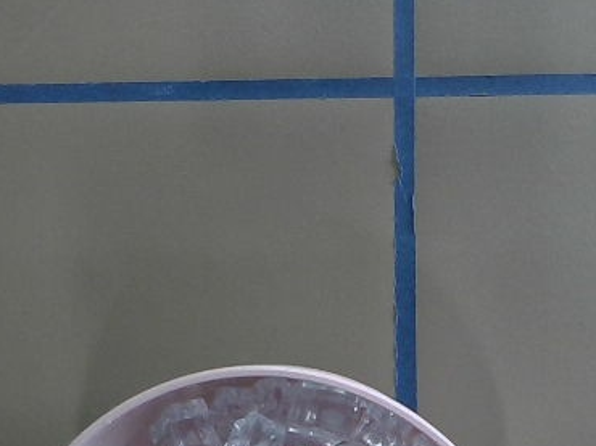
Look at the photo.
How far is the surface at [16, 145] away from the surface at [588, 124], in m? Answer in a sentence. The estimated distance from the surface at [588, 124] to the surface at [16, 145] is 0.287 metres.
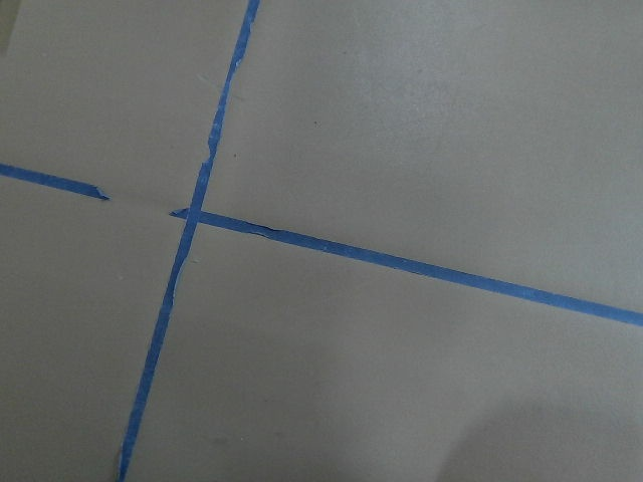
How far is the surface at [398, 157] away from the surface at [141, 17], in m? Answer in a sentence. The estimated distance from the surface at [141, 17] to the surface at [398, 157] is 0.260 metres.
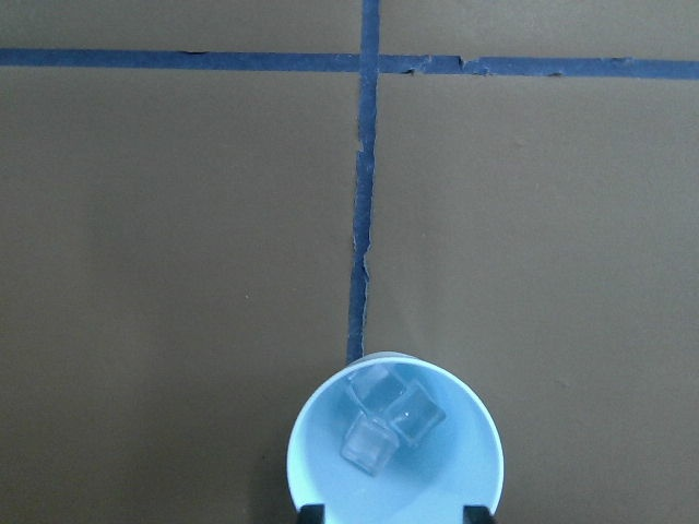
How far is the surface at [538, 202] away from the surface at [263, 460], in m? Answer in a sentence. The estimated distance from the surface at [263, 460] to the surface at [538, 202] is 0.197 metres.
